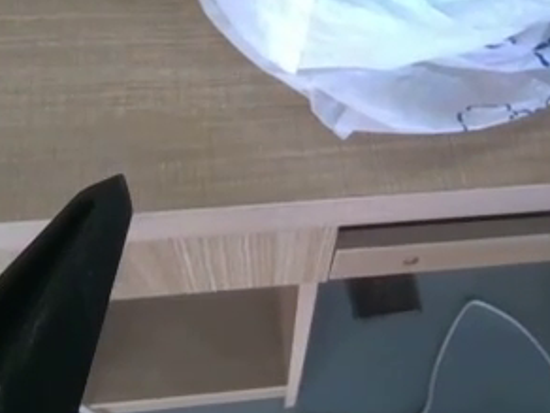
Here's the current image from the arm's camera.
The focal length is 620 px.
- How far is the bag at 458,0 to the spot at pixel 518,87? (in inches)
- approx. 2.7 inches
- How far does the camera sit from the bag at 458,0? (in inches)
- approx. 10.3 inches
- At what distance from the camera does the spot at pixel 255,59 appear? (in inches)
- approx. 12.3 inches
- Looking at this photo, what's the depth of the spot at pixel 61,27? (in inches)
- approx. 13.4 inches
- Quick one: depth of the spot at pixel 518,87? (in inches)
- approx. 12.0 inches
